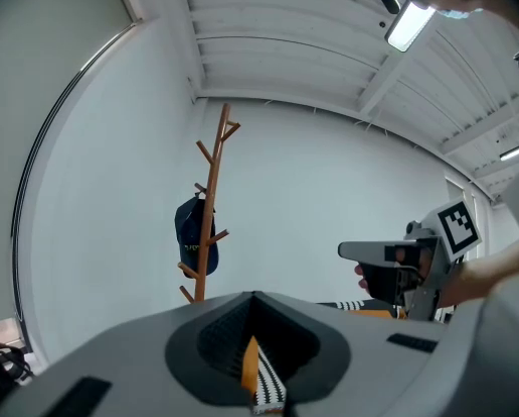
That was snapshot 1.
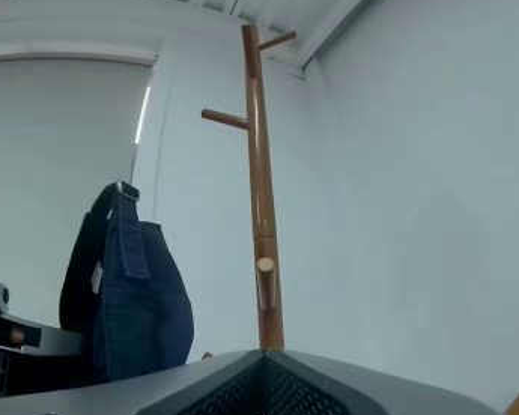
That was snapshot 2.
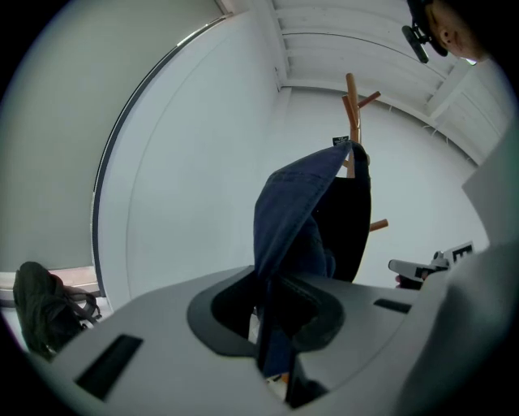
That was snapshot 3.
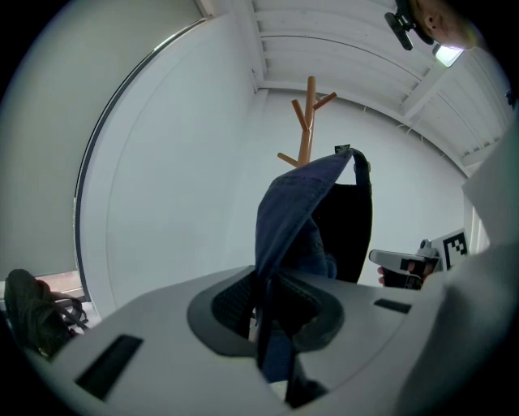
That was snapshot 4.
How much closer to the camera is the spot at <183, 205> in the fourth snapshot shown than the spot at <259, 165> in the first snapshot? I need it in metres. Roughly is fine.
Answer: 0.8 m.
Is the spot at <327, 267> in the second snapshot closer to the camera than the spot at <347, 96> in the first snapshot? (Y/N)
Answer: Y.
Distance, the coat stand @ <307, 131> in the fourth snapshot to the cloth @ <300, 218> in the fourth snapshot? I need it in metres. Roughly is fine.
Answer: 0.3 m.
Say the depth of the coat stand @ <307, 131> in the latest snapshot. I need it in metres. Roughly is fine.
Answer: 0.3 m.
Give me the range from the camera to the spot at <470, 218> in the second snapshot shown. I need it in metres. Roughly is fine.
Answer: 0.7 m.
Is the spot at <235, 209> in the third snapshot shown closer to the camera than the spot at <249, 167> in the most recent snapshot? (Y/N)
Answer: Y.
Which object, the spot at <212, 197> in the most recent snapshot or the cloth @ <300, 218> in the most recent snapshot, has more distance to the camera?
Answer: The spot at <212, 197> in the most recent snapshot.
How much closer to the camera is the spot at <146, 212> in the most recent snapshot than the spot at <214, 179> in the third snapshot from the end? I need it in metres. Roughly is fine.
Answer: 0.6 m.
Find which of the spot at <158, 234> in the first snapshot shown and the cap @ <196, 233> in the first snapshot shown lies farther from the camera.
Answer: The spot at <158, 234> in the first snapshot shown.
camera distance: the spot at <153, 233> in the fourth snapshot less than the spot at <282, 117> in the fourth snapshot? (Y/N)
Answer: Y.
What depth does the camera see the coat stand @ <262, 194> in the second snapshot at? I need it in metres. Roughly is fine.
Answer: 0.3 m.
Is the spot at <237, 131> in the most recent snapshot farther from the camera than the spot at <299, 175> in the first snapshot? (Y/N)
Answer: N.
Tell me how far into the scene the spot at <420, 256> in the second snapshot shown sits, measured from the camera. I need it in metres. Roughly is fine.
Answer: 0.8 m.
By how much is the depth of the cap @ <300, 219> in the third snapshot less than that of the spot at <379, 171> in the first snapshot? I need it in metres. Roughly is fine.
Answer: 1.6 m.
